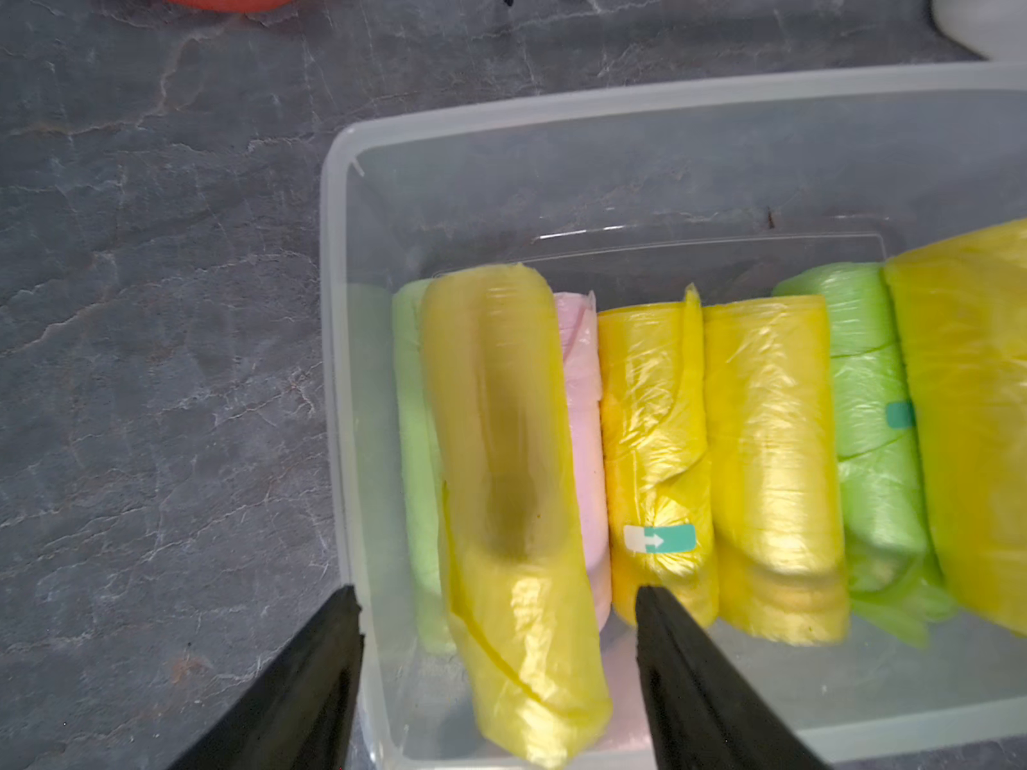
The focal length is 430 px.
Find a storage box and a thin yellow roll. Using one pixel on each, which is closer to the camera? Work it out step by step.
Storage box: pixel (732, 183), depth ≈ 20.5 cm
Thin yellow roll: pixel (766, 338), depth ≈ 17.1 cm
Depths: 17.1 < 20.5
Closer: thin yellow roll
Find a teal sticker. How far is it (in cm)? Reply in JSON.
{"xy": [642, 538], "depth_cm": 17.7}
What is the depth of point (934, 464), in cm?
16.8
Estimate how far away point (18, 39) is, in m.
0.220
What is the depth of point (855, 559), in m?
0.183
